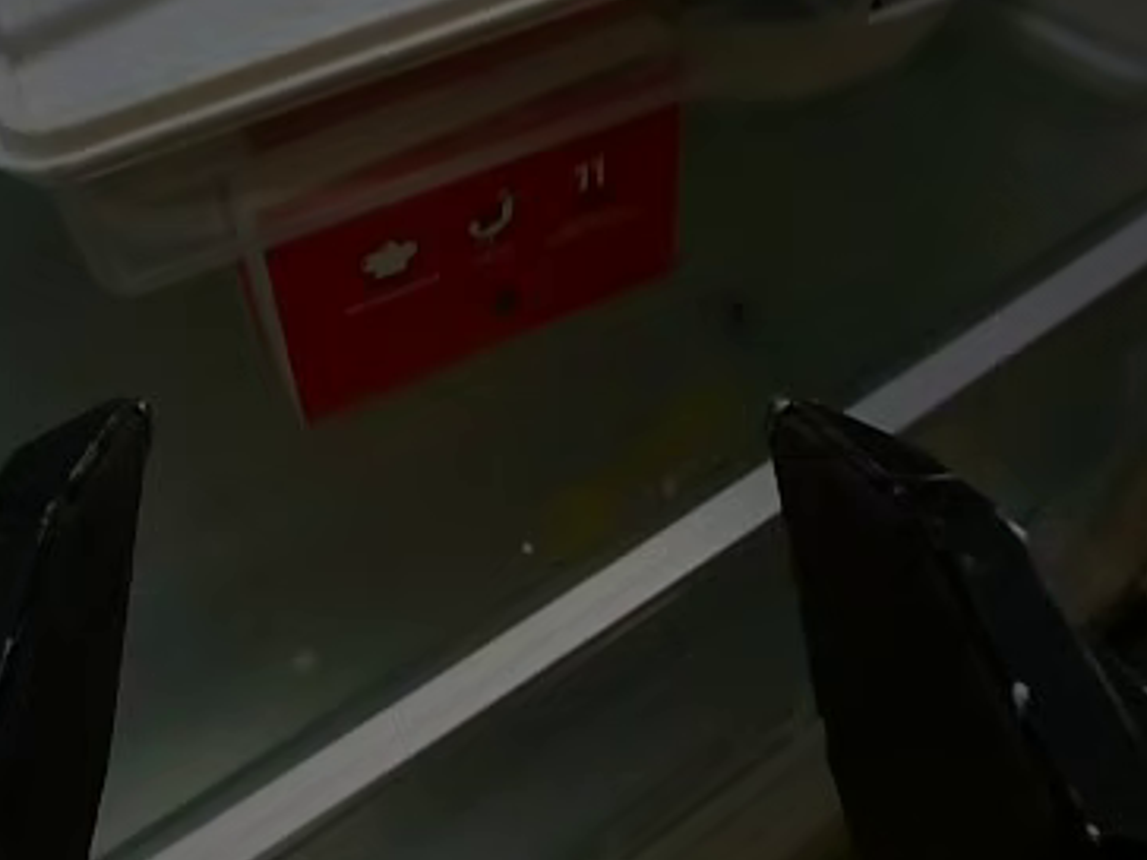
approx. length of the red label = 10.9 centimetres
